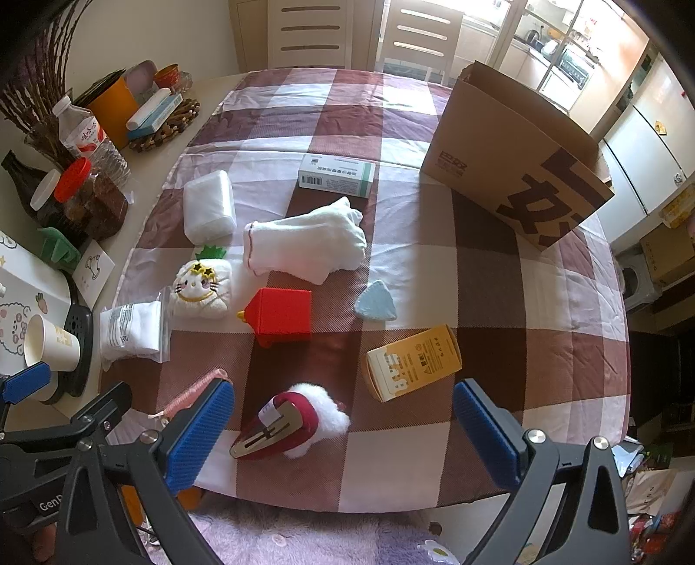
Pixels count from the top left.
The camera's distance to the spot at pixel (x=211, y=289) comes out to 244 millimetres.
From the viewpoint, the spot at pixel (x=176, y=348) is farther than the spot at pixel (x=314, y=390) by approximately 37 millimetres.
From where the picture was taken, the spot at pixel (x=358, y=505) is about 215 millimetres away.
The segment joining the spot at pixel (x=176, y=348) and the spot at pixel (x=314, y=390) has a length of 167 millimetres.
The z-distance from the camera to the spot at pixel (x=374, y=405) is 250 millimetres.
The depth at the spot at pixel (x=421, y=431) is 244 millimetres.
